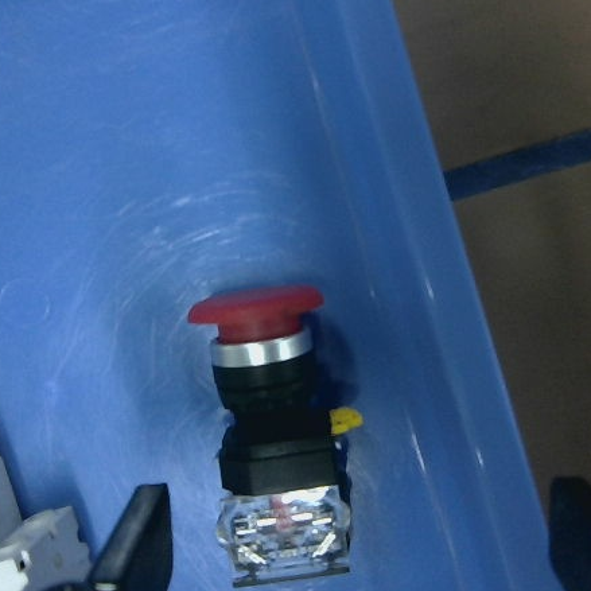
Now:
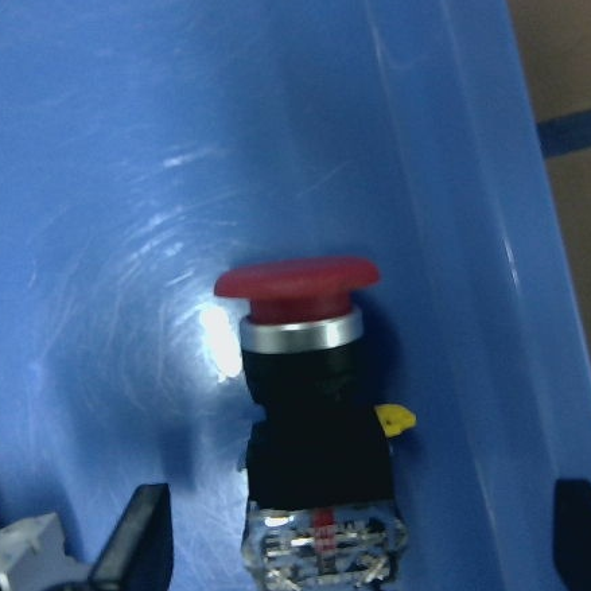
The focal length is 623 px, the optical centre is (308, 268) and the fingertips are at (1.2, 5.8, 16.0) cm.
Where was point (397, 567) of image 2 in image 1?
[350, 541]
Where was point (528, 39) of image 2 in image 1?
[450, 95]
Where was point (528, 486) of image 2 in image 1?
[461, 472]
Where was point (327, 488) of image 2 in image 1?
[285, 477]
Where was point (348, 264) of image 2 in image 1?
[295, 293]
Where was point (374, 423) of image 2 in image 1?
[322, 421]
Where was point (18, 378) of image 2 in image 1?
[37, 394]
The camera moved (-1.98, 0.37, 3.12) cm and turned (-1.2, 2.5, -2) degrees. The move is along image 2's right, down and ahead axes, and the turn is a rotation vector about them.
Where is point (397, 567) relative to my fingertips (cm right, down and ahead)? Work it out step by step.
Match in image 1: (350, 541)
Lens distortion: small
Without the rotation = (350, 541) rotated by (1.2, -2.5, 2) degrees = (313, 526)
Shift in x = 313 - 397 = -84 px
Pixels from centre = 313 - 308 = 5 px
Depth = (focal length * move right - pixels from centre * move ahead) / shift = (623 * (-1.98) - 5 * 3.12) / (-84) = (-1233.54 - 15.6) / (-84) = -1249.14 / (-84) = 14.9 cm
Right of the camera = (x - centre x) * depth / focal length = (397 - 308) * 14.9 / 623 = 2.1 cm
Down from the camera = (y - centre y) * depth / focal length = (567 - 268) * 14.9 / 623 = 7.2 cm
Offset = (right, down, depth) - fingertips = (2.1, 7.2, 14.9) - (1.2, 5.8, 16.0) = (0.9, 1.4, -1.1) cm
Between the fingers? maybe
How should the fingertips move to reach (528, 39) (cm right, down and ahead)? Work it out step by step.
Match in image 1: (450, 95)
Lens distortion: small
Without the rotation = (450, 95) rotated by (1.2, -2.5, 2) degrees = (429, 87)
Shift in x = 429 - 528 = -99 px
Pixels from centre = 429 - 308 = 121 px
Depth = (focal length * move right - pixels from centre * move ahead) / shift = (623 * (-1.98) - 121 * 3.12) / (-99) = (-1233.54 - 377.52) / (-99) = -1611.06 / (-99) = 16.3 cm
Right of the camera = (x - centre x) * depth / focal length = (528 - 308) * 16.3 / 623 = 5.8 cm
Down from the camera = (y - centre y) * depth / focal length = (39 - 268) * 16.3 / 623 = -6.0 cm
Offset = (right, down, depth) - fingertips = (5.8, -6.0, 16.3) - (1.2, 5.8, 16.0) = (4.6, -11.8, 0.3) cm
Between the fingers? no
